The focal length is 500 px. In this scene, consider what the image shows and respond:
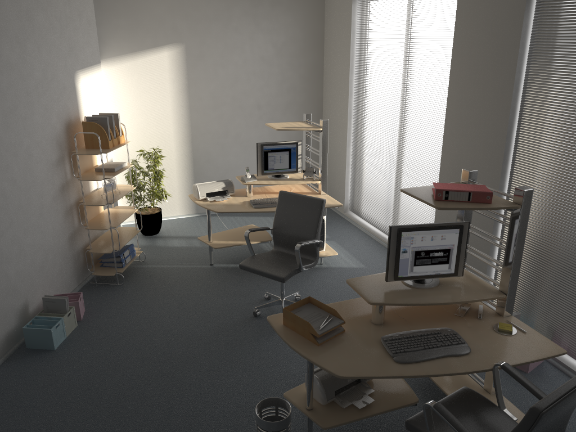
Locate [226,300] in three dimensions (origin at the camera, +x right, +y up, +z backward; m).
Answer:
(-0.60, -0.82, -4.82)

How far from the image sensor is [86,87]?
5095mm

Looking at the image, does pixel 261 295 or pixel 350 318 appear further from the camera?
pixel 261 295

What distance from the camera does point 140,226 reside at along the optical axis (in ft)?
20.8

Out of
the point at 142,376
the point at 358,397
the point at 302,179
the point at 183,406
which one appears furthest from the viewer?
the point at 302,179

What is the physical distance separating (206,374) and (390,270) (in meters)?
1.65

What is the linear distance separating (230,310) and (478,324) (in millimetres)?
2342

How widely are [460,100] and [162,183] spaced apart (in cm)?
405

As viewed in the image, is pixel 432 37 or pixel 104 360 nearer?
pixel 104 360

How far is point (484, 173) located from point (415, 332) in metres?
2.01

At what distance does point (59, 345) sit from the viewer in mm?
4121

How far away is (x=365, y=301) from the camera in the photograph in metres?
3.34

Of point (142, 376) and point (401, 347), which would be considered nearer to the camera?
point (401, 347)

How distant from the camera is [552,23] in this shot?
3622 mm

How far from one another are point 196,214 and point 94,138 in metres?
2.48

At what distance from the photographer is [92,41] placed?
5.18 metres

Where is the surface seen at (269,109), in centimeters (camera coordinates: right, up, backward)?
(-26, 150, -703)

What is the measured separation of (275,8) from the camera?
6.63 meters

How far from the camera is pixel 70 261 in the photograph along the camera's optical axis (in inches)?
193

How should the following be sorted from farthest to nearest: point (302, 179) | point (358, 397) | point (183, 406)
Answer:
point (302, 179)
point (183, 406)
point (358, 397)

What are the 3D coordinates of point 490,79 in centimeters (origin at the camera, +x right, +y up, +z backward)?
(169, 114, -415)

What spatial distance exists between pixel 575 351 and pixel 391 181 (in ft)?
9.00

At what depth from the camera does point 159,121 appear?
6.55 m
